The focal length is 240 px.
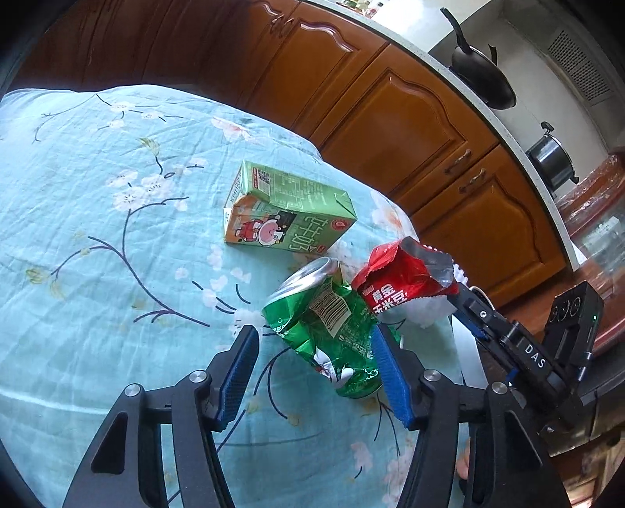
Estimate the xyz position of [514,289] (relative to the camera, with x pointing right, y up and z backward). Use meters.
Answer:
(0.656, -0.074, -0.601)

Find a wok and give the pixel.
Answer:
(483, 74)

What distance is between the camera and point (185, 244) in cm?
14.1

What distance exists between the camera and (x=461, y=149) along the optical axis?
0.526 metres

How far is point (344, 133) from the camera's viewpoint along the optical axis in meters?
0.701

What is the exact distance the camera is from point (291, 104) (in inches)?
29.03

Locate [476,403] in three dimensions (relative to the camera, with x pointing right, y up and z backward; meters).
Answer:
(0.058, -0.049, -0.063)

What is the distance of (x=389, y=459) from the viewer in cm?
13.9

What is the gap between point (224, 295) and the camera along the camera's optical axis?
0.141m

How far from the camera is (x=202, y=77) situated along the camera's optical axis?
862mm

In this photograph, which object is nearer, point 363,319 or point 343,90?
point 363,319

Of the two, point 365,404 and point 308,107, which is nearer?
point 365,404

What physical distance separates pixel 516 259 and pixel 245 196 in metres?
0.793

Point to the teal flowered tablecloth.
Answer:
(98, 242)

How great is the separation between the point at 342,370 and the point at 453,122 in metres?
0.699

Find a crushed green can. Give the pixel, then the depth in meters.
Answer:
(330,326), 0.133 meters

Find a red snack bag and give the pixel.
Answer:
(402, 281)

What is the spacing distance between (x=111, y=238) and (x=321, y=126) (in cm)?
78.8

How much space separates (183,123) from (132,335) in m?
0.209

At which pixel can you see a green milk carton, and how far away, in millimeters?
(289, 213), 150 millimeters

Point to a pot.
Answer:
(551,156)

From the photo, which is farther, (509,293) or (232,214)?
(509,293)

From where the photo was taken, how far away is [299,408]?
0.130 m
